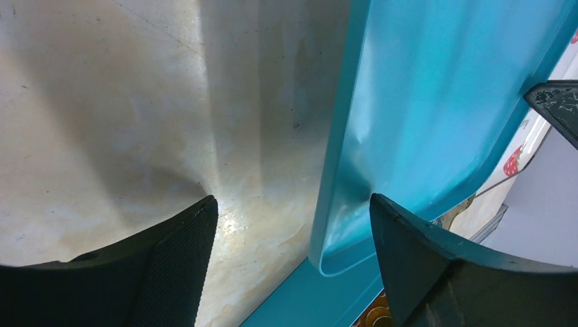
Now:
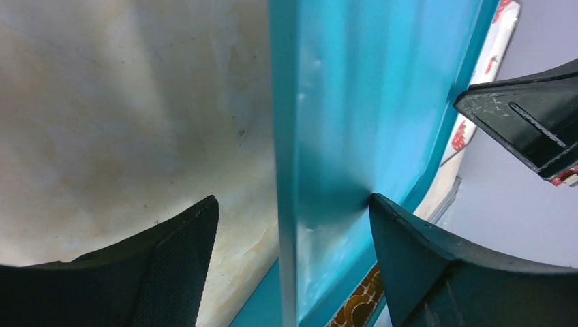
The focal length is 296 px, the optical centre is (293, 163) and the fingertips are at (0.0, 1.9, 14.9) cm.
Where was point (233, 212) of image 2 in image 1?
[275, 203]
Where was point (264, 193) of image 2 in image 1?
[306, 189]
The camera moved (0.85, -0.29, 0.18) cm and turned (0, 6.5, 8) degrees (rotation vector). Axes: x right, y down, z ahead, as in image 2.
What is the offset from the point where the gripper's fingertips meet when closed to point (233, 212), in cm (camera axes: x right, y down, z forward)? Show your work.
Match in image 1: (275, 203)
Lens distortion: small
Corrected for the turn = (275, 203) rotated by (0, -6.5, -8) degrees = (247, 208)
Parallax in x = 247 - 233 = 14 px
Pixels from centre = 247 - 293 = -46 px
Depth = (focal length * move right - pixels from centre * move ahead) / parallax = (296 * 0.85 - (-46) * 0.18) / 14 = (251.6 - (-8.28)) / 14 = 259.88 / 14 = 18.6 cm
Right of the camera = (x - centre x) * depth / focal length = (233 - 293) * 18.6 / 296 = -3.8 cm
Down from the camera = (y - centre y) * depth / focal length = (212 - 163) * 18.6 / 296 = 3.1 cm
From the fingertips = (right, down, depth) - fingertips = (-3.8, 3.1, 18.6) - (0.0, 1.9, 14.9) = (-3.8, 1.2, 3.7) cm
Would closing now pinch that exact spot? no
